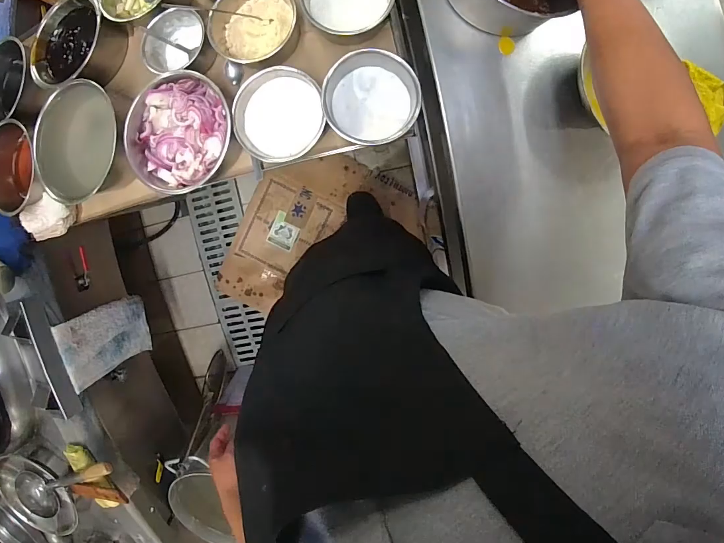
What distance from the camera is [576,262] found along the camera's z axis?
1.647 feet

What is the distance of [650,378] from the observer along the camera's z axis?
161 mm

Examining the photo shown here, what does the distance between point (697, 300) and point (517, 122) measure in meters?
0.371

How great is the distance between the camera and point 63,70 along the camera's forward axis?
446mm

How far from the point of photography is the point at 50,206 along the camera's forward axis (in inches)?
20.26

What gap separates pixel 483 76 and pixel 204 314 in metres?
1.263

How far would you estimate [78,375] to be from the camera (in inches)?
26.18

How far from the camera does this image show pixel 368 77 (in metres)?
0.507

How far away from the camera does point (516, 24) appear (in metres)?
0.435

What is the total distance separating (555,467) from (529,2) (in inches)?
19.85

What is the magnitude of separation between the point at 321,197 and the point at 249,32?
2.760 feet

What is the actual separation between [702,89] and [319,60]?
0.601m

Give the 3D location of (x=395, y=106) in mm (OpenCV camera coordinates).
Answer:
(44, -220, 514)

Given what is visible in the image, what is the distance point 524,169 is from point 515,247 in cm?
10.3

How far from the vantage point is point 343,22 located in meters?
0.468

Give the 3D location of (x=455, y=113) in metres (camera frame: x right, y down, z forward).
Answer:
(0.116, -0.196, 0.472)

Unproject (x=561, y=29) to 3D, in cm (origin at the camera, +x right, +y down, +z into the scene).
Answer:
(27.2, -32.6, 43.5)

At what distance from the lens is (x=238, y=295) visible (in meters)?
1.389
